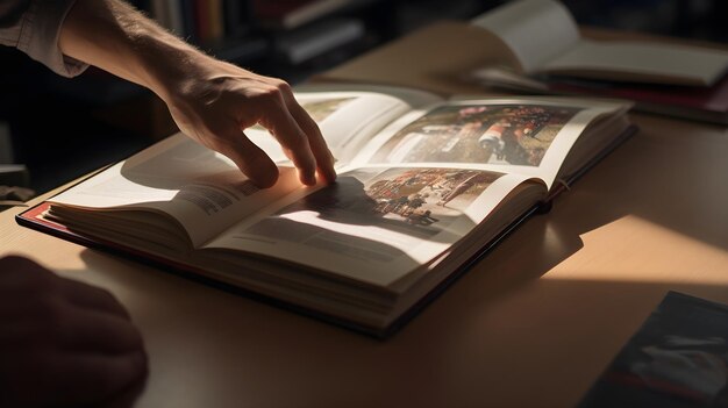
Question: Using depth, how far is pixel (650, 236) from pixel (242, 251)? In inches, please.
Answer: roughly 12.6 in

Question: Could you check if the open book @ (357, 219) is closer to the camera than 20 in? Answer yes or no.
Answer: no

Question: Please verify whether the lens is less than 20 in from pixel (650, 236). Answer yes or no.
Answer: no

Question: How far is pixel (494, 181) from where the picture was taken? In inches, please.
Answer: roughly 41.1 in

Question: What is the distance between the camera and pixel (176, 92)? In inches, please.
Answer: roughly 43.1 in

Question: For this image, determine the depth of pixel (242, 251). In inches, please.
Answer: roughly 37.8 in

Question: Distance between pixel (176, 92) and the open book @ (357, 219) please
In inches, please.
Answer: roughly 7.9 in

